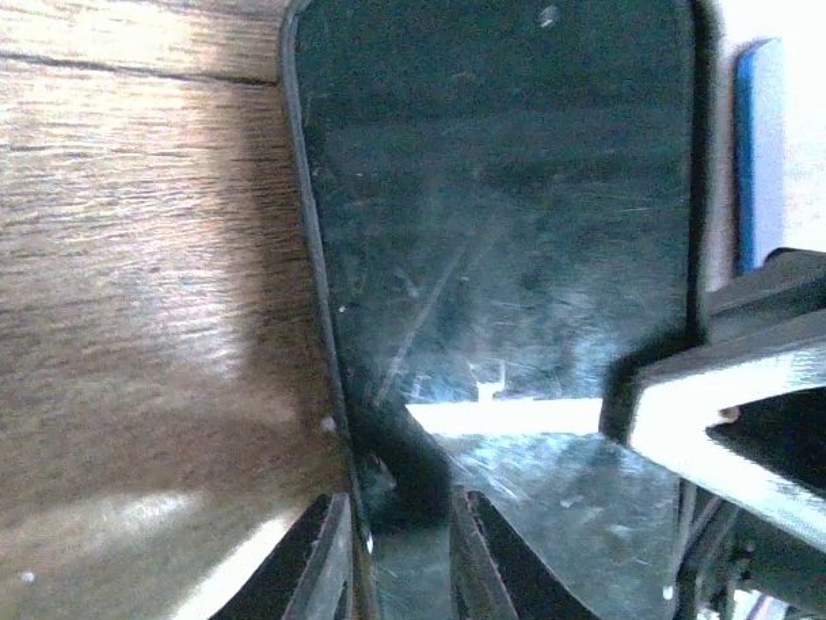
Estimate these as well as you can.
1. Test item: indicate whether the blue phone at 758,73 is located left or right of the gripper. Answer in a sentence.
The lateral correction needed for the blue phone at 758,73 is to the right.
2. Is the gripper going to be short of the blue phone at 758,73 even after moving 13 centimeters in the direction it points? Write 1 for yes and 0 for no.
1
